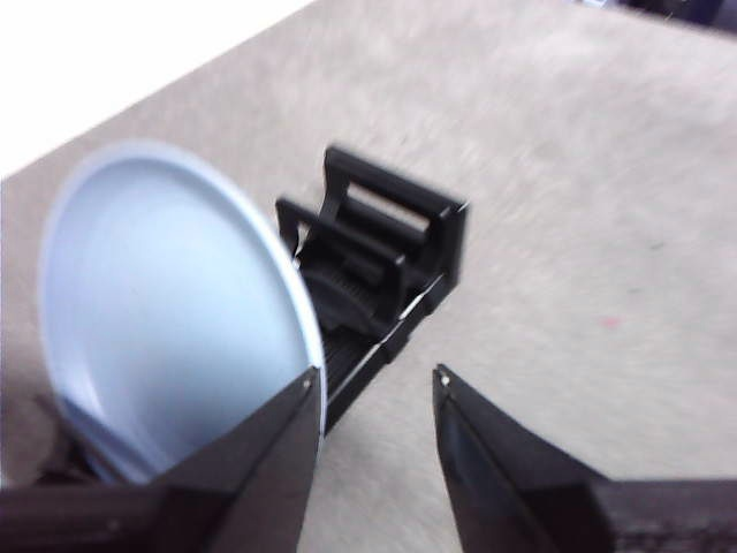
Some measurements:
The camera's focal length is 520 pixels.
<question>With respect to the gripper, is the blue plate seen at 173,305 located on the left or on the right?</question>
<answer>Left for the blue plate seen at 173,305.</answer>
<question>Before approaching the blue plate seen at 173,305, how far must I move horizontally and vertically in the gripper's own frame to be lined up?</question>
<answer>Move the gripper 10.7 centimeters to the left and 3.9 centimeters down.</answer>
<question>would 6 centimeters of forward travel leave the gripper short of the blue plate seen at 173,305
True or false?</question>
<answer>True.</answer>
